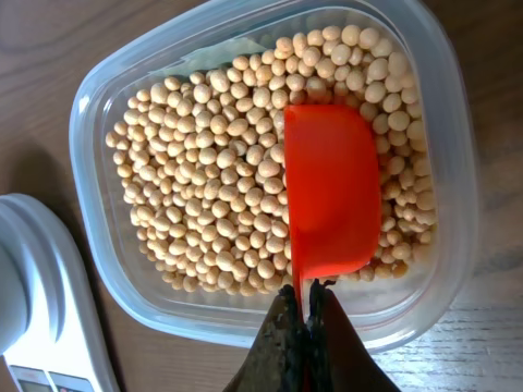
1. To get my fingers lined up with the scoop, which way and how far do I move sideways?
1.1 centimetres right.
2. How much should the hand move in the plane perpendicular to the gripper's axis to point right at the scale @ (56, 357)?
21.1 centimetres left / 18.6 centimetres down.
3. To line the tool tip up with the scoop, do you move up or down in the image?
Up.
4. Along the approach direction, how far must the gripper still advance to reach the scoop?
2.9 centimetres.
